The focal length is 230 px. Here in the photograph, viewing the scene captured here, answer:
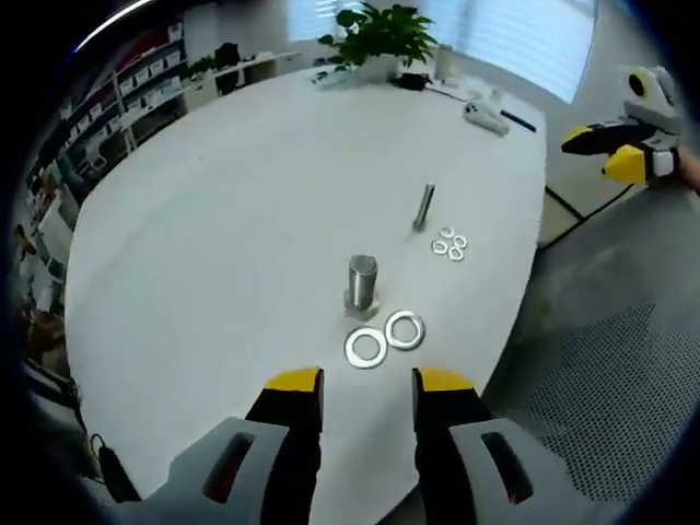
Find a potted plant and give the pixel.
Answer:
(377, 23)

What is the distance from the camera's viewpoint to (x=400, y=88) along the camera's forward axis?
2.098 feet

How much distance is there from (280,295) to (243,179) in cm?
21.6

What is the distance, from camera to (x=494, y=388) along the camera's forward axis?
17.4cm

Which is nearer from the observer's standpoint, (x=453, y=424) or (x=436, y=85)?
(x=453, y=424)

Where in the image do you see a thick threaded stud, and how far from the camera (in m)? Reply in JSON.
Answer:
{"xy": [362, 286], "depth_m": 0.159}

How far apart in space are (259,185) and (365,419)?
12.42 inches

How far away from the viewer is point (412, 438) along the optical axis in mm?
145

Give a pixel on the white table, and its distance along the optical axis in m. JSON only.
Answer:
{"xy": [219, 240], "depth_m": 0.240}

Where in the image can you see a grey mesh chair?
(611,384)

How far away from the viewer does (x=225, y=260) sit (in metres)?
0.225

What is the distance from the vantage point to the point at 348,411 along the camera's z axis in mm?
157

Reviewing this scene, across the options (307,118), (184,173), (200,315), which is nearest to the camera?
(200,315)

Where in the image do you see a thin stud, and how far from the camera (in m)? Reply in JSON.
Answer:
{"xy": [424, 206], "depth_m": 0.229}

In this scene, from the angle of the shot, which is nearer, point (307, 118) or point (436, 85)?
point (307, 118)

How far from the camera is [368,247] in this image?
0.242m

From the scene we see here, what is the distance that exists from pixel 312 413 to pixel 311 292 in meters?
0.148

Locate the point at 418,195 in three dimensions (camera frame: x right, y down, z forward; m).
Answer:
(0.072, -0.095, 0.294)

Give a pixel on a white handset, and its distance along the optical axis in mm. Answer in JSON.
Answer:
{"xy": [486, 116], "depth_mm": 459}

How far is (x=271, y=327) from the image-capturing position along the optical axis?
191 mm

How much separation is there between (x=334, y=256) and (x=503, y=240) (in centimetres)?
21.4

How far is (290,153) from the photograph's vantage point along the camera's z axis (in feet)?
1.126

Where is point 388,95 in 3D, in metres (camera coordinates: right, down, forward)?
(0.075, -0.521, 0.564)
